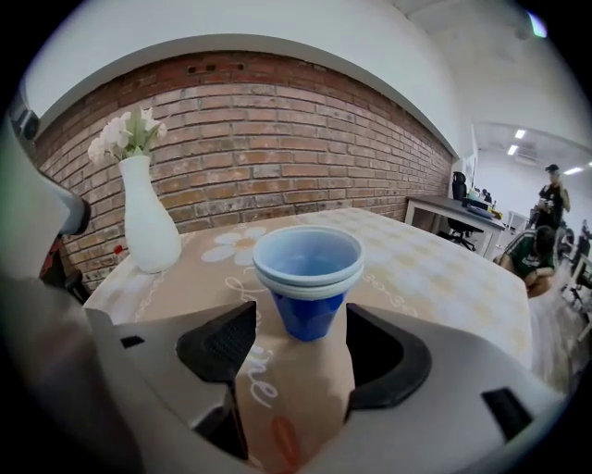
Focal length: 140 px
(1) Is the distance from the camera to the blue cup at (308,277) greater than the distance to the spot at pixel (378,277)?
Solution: Nope
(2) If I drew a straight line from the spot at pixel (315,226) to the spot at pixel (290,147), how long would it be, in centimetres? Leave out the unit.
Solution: 54
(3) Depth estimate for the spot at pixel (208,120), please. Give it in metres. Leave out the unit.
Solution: 0.37
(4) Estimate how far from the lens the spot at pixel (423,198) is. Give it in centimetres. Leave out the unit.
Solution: 96
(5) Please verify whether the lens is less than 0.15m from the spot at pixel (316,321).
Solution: Yep
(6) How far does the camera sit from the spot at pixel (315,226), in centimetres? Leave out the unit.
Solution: 12
